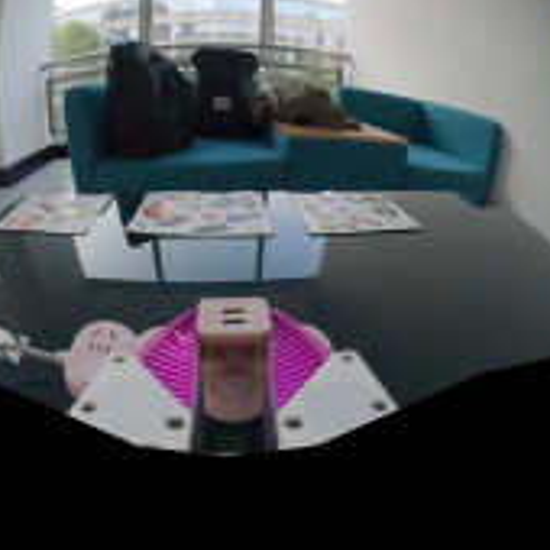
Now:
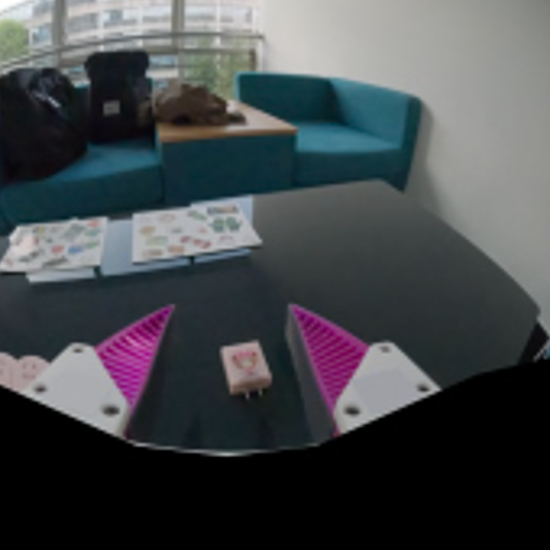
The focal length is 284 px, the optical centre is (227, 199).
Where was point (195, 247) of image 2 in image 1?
[368, 225]
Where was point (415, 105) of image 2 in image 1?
[498, 131]
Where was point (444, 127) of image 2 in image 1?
[521, 153]
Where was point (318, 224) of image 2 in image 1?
[455, 219]
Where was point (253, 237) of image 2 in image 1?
[414, 223]
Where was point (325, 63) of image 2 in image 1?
[413, 86]
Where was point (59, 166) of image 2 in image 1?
[171, 149]
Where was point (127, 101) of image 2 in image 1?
[238, 99]
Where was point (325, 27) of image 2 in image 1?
[413, 51]
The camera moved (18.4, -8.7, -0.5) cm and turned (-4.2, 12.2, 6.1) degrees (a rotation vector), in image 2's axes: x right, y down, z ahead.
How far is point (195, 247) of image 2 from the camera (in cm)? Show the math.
In image 1: (368, 225)
Lens distortion: too large to triangulate
Estimated depth ≈ 45.4 cm
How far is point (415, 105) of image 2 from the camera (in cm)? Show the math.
In image 1: (498, 131)
Lens distortion: too large to triangulate
Estimated depth ≈ 102.2 cm
